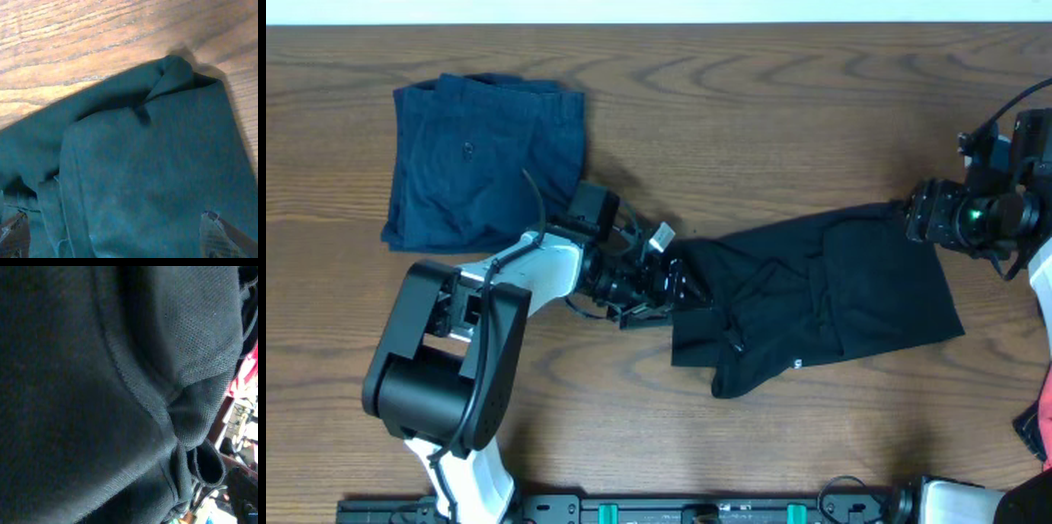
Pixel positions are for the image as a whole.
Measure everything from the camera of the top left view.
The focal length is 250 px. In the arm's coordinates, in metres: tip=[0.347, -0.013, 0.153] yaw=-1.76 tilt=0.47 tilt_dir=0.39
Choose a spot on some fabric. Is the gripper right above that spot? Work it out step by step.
Fabric: at (147, 180)
Going straight down, the gripper lands at: (156, 171)
Gap right in the image: about -0.008 m
Gap up in the image: about -0.009 m
Image right, in the arm's axes = (cos(yaw), sin(yaw)) = (cos(-1.76), sin(-1.76)) = (-0.188, -0.982)
Image up, in the arm's axes = (-sin(yaw), cos(yaw)) = (0.982, -0.188)
Move = gap right * image right + gap up * image up = -0.008 * (-0.188, -0.982) + (-0.009) * (0.982, -0.188) = (-0.007, 0.010) m
New position = tip + move = (0.347, -0.013) + (-0.007, 0.010) = (0.340, -0.003) m
Length of the move = sqrt((-0.007)^2 + 0.010^2) = 0.012 m
Lined up (within 0.02 m)? 0.012 < 0.02, so yes
